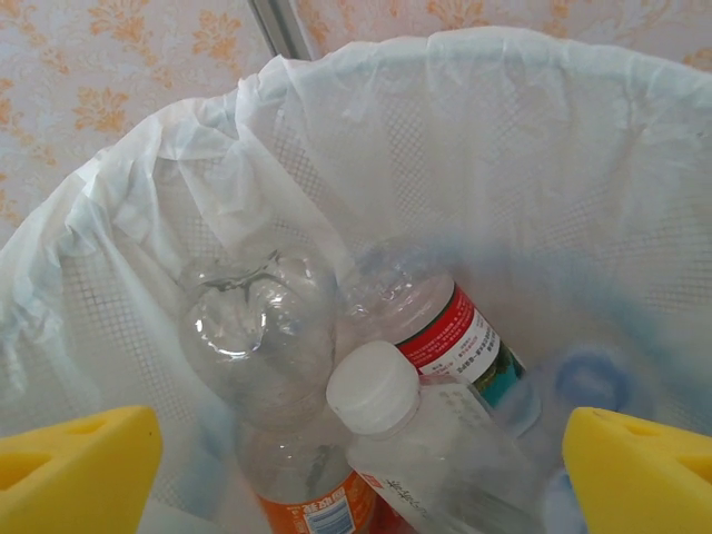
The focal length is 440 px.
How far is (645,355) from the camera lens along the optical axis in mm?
198

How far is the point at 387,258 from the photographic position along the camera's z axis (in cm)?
25.2

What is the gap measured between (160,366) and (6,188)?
383 millimetres

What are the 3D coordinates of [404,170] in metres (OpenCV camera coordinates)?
(0.021, -0.044, 0.208)

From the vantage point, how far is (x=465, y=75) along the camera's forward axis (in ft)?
0.539

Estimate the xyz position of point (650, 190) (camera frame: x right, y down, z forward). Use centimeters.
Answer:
(10.3, -2.6, 15.3)

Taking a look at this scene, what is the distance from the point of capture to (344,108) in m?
0.182

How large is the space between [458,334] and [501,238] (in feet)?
0.180

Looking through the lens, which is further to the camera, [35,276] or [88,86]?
[88,86]

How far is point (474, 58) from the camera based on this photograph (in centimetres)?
15.9

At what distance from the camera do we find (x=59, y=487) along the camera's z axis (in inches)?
2.55

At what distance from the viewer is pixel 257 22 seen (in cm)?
48.0

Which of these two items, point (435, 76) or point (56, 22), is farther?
point (56, 22)

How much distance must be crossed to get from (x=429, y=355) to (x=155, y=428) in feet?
0.496

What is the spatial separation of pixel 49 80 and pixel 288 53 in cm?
23.9

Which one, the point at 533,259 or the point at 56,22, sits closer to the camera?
the point at 533,259

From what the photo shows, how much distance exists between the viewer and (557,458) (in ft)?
0.742

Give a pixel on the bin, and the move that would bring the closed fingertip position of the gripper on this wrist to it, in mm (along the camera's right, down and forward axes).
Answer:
[467,100], offset (42, -100, 78)
